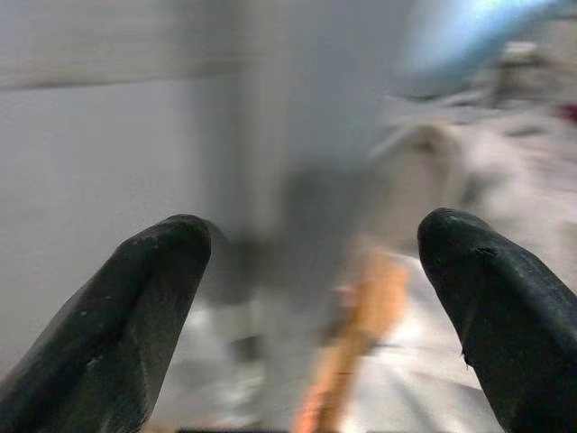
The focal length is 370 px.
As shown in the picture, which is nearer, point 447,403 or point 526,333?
point 526,333

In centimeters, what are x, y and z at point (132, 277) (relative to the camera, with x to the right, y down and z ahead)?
(-2.9, 1.1, 6.6)

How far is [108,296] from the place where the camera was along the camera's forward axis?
62 mm

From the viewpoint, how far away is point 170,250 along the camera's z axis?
7.8 centimetres

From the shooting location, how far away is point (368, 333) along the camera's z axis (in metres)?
0.809

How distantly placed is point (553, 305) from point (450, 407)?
883mm

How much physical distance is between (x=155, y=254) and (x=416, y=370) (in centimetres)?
88.4

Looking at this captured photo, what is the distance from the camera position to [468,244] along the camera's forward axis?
80 mm

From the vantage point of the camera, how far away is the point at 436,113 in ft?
2.773

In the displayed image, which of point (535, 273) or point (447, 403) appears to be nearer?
point (535, 273)

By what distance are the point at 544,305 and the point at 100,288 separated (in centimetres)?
7.5

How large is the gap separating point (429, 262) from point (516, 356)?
3.6 centimetres

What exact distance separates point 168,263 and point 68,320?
2.2cm

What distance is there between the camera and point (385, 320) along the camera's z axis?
2.813 feet

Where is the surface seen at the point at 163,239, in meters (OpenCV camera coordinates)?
(-0.027, 0.005, 0.077)

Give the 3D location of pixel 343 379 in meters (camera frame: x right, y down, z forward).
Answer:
(0.108, 0.347, 0.773)

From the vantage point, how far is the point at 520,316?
63 millimetres

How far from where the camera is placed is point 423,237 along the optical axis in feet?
0.333

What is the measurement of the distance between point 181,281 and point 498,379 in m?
0.069

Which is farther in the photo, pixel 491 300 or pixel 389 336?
pixel 389 336

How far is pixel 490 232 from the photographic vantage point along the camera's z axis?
82mm
